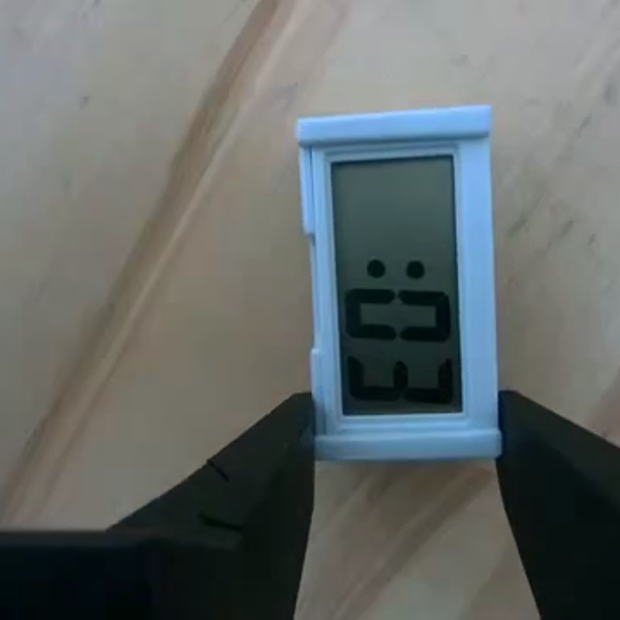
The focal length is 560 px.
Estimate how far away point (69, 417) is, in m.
0.114
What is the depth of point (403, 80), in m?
0.109
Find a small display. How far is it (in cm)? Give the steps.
Location: (393, 198)
Edge pixels: (391, 159), (401, 412)
Apparent size = sqrt((401 - 391)**2 + (412 - 159)**2) = 253 px
Physical size ~ 4.5 cm
Depth = focal length * physical size / apparent size = 560 * 4.5 / 253 = 10.0 cm
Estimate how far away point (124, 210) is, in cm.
11.0
